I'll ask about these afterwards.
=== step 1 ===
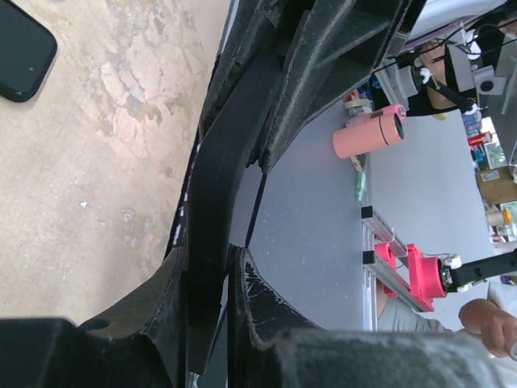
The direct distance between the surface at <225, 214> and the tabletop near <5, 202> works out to 22.8 cm.
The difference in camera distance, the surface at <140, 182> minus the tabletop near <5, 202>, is 10.6 cm.
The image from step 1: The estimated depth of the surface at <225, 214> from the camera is 8.7 cm.
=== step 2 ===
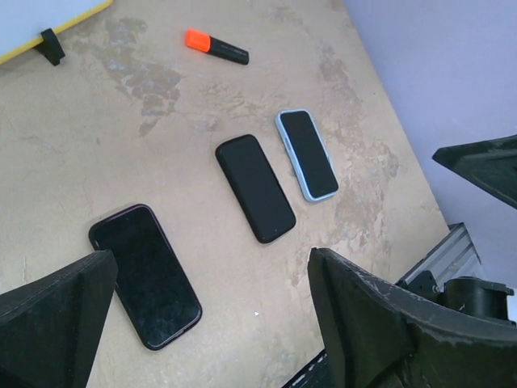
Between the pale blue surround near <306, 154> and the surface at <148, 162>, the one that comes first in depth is the surface at <148, 162>.
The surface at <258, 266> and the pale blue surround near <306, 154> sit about 20.0 cm from each other.
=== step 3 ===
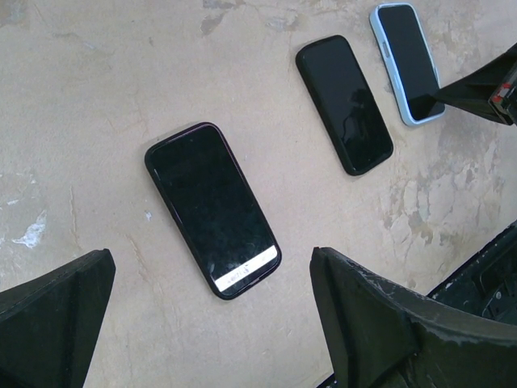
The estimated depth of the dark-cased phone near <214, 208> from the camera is 30.8 cm.
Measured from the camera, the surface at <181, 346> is 28.9 cm away.
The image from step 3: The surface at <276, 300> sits 33.7 cm from the camera.
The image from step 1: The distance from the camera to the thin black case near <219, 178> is 8.2 cm.
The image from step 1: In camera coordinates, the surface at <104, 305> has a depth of 28.2 cm.
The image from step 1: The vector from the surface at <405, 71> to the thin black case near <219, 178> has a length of 148.4 cm.
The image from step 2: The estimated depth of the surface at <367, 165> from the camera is 67.0 cm.
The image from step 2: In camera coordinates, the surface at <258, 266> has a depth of 47.0 cm.
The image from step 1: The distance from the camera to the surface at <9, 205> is 23.7 cm.
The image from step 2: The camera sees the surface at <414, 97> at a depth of 77.1 cm.
